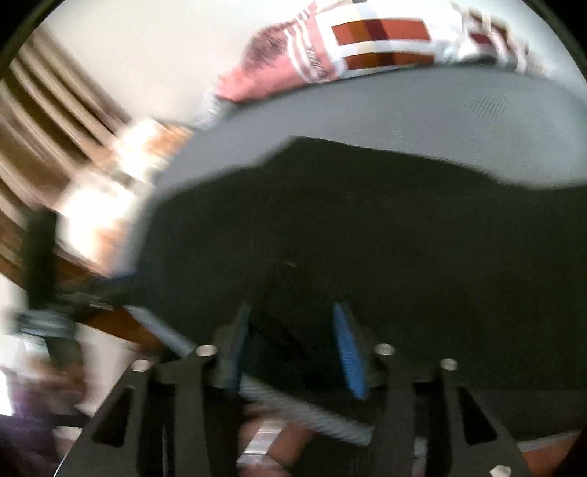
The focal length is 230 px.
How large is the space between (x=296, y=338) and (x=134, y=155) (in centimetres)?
86.1

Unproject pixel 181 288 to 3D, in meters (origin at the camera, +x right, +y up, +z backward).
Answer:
(-0.121, -0.043, -0.222)

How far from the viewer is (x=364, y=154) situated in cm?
17.6

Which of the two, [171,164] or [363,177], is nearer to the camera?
[363,177]

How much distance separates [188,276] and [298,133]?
236 millimetres

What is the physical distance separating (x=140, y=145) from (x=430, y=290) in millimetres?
953

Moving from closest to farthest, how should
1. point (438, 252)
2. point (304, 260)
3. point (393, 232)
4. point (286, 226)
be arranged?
point (438, 252) → point (393, 232) → point (304, 260) → point (286, 226)

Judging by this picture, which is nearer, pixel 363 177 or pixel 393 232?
pixel 393 232

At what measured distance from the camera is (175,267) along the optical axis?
24.6 cm

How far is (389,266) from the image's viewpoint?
0.13m

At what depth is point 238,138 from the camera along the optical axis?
397 millimetres

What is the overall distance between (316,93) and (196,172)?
28.8cm

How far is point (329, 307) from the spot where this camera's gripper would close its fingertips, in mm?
23

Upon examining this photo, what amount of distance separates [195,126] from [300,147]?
0.83m

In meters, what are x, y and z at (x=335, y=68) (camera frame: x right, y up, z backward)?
(0.081, 0.337, -0.315)

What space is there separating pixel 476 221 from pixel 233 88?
0.61 meters

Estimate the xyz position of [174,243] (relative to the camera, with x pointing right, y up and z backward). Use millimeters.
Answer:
(-153, 8, -266)

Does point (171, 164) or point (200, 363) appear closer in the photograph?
point (200, 363)

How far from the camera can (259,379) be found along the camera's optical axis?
133mm

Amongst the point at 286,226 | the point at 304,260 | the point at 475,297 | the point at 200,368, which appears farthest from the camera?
the point at 286,226

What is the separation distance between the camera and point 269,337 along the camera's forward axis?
14.5 cm

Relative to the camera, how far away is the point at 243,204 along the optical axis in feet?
0.74

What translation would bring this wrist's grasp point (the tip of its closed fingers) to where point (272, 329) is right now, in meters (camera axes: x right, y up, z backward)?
(-0.015, -0.018, -0.018)

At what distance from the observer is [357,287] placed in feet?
0.43

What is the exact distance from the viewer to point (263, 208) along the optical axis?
208 millimetres

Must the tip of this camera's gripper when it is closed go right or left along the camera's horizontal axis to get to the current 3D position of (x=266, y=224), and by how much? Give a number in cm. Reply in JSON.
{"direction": "left", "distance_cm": 2.4}

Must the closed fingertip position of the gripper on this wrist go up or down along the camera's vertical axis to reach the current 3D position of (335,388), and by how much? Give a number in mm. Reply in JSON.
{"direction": "down", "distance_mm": 42}
